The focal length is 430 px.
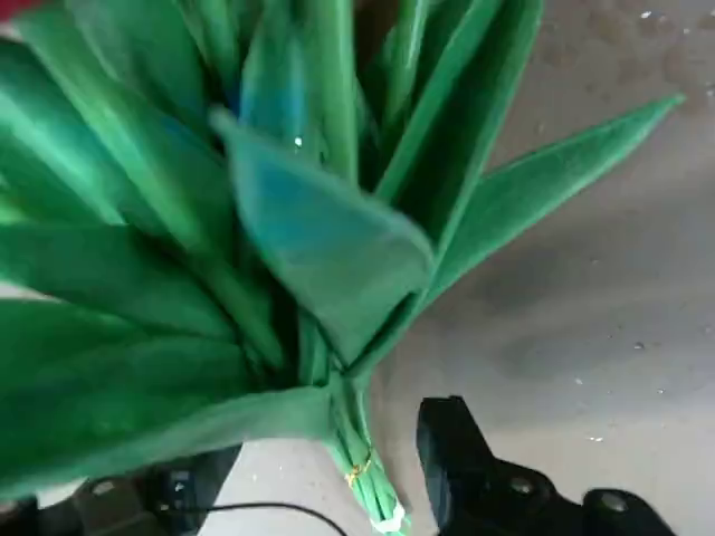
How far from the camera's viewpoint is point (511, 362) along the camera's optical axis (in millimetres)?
167

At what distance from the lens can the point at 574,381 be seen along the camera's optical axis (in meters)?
0.170

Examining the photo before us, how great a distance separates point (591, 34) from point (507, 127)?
0.087ft

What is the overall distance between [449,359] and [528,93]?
3.97 inches

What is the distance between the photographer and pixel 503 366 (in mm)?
169

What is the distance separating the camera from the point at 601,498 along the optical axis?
90mm

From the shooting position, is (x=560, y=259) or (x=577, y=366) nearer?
(x=560, y=259)

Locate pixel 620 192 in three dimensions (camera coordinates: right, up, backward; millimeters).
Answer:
(73, 22, -120)

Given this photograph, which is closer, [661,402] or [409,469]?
[661,402]

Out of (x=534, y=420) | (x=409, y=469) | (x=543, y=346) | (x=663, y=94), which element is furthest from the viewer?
(x=409, y=469)

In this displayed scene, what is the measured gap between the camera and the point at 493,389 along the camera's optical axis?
0.178m

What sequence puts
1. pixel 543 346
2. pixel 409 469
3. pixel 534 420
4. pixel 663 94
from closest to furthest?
pixel 663 94, pixel 543 346, pixel 534 420, pixel 409 469

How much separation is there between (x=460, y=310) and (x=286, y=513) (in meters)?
0.205

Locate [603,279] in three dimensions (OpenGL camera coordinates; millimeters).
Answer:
(79, -2, -139)

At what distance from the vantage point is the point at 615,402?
17.5 cm

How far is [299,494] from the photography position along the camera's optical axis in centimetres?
26.1

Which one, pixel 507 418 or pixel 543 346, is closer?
pixel 543 346

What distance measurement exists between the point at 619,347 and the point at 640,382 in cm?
2.3

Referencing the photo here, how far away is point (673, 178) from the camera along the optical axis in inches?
4.57

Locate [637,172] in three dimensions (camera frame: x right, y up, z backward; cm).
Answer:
(7.5, 2.7, -11.6)

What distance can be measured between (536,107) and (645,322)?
0.290 feet

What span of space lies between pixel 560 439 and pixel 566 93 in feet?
0.506

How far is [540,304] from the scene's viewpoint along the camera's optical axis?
14.8 centimetres
